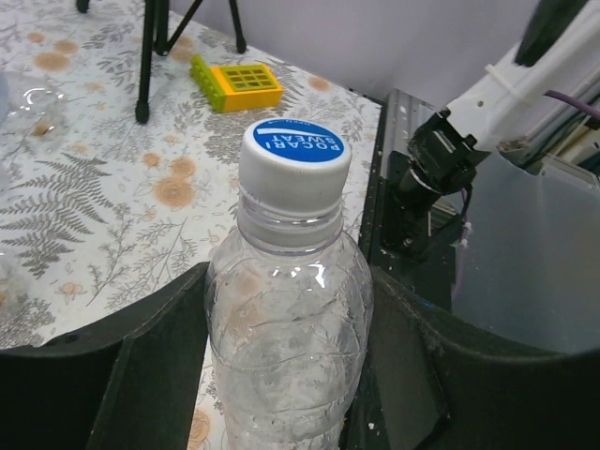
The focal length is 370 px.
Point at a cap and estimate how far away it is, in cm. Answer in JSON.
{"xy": [294, 161], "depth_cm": 8.8}
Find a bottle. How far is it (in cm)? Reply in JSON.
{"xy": [291, 288], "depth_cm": 10.9}
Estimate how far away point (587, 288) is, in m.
0.58
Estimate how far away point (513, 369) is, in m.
0.05
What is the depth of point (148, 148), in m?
0.46
